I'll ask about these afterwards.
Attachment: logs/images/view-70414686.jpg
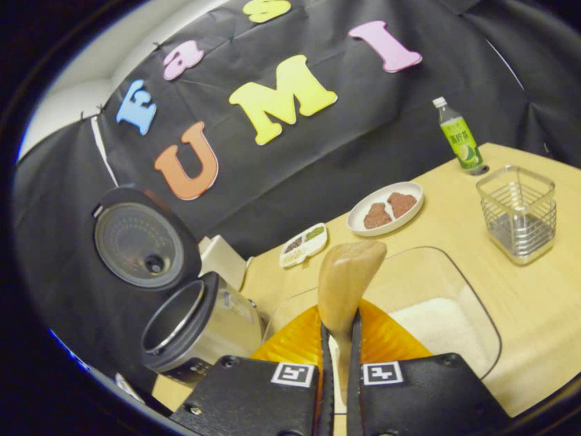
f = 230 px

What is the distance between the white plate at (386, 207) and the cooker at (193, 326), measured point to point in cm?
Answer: 51.0
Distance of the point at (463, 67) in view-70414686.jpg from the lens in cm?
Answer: 41.3
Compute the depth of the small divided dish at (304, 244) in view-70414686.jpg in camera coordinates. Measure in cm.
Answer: 61.5
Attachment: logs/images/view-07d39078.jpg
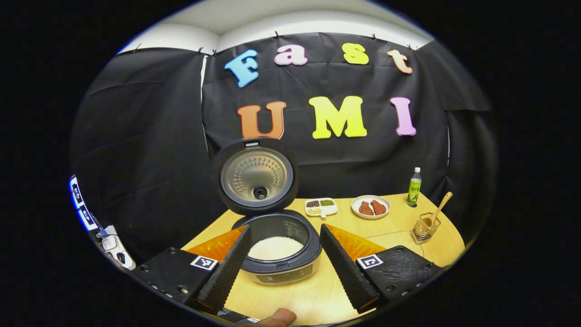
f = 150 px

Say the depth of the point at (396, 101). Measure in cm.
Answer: 65.5
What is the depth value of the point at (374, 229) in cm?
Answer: 44.1
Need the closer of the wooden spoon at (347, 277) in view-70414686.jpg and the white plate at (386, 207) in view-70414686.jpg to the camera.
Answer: wooden spoon
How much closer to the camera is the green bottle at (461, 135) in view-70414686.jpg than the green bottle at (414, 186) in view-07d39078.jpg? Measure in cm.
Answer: 15.1
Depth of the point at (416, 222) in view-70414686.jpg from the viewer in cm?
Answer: 40.5
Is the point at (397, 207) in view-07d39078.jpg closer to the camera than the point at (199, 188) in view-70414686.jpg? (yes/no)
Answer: yes
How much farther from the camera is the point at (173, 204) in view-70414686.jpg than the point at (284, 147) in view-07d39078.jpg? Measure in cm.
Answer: 54.7
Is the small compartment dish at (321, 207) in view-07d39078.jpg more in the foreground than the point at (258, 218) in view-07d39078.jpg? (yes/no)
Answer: no
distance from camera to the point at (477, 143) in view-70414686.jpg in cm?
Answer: 53.4
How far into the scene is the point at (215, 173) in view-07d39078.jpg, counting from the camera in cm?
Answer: 30.0
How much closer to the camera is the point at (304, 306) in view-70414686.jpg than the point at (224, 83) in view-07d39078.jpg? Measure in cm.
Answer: 39.2
